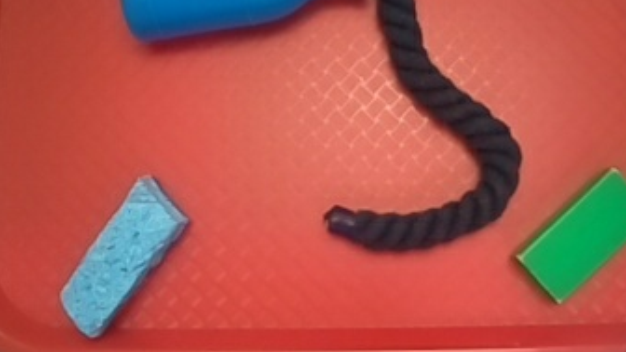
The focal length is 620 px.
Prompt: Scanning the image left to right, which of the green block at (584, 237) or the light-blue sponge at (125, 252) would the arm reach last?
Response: the green block

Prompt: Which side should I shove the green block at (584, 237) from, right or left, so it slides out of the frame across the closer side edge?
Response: left

